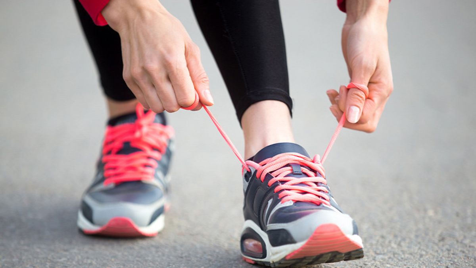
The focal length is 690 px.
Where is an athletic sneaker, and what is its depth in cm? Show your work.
Pixel: (130, 178)
Endpoints: (112, 235), (150, 111)
Size in pixels = sqrt((150 - 112)^2 + (235 - 111)^2) = 130 px
Physical size: about 20.7 cm
Depth = focal length * physical size / size in pixels = 690 * 20.7 / 130 = 109.9 cm
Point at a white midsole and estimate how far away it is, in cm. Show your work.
Pixel: (281, 249)
Endpoints: (242, 254), (362, 246)
Size in pixels = sqrt((362 - 242)^2 + (254 - 246)^2) = 120 px
Physical size: about 14.6 cm
Depth = focal length * physical size / size in pixels = 690 * 14.6 / 120 = 84.0 cm
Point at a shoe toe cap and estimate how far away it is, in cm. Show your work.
Pixel: (313, 223)
Endpoints: (266, 229), (352, 220)
Size in pixels = sqrt((352 - 266)^2 + (229 - 220)^2) = 86 px
Physical size: about 10.0 cm
Depth = focal length * physical size / size in pixels = 690 * 10.0 / 86 = 80.2 cm
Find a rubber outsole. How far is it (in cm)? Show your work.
Pixel: (319, 249)
Endpoints: (246, 261), (361, 244)
Size in pixels = sqrt((361 - 246)^2 + (261 - 244)^2) = 116 px
Physical size: about 13.2 cm
Depth = focal length * physical size / size in pixels = 690 * 13.2 / 116 = 78.5 cm
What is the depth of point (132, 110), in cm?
117.2
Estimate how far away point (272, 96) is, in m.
0.942
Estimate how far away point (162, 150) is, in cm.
117.5
